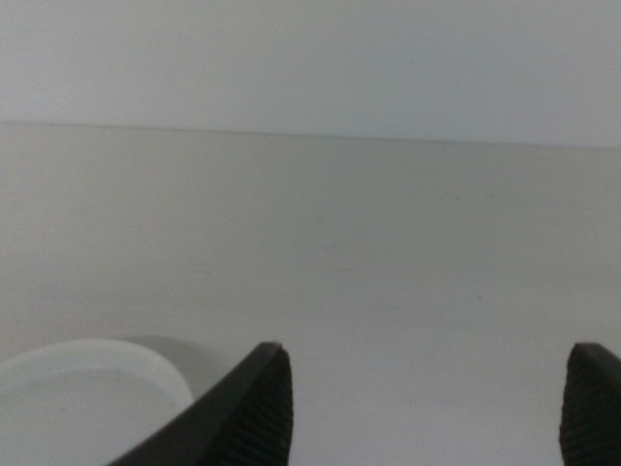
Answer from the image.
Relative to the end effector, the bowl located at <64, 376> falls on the left.
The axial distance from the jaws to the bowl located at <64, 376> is 27.2 cm.
